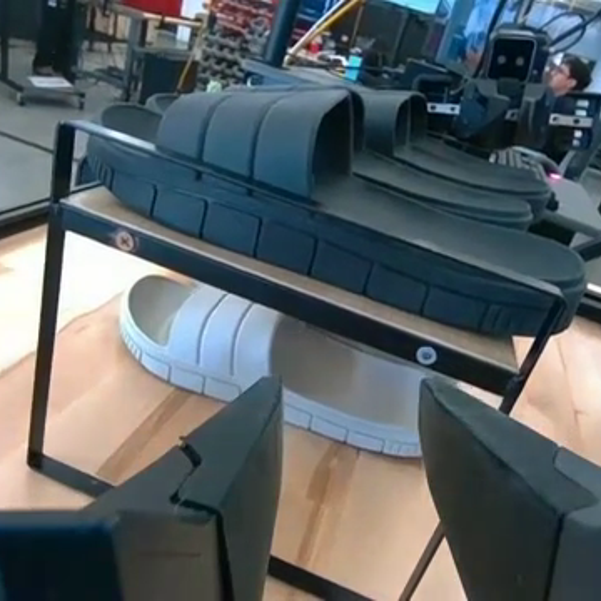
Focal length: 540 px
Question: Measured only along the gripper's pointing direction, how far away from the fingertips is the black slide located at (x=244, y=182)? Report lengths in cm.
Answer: About 11.9cm.

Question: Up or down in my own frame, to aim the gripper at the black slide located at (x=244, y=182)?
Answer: It's up.

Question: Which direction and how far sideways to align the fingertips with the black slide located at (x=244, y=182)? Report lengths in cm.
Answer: 3.4cm to the left, approximately.

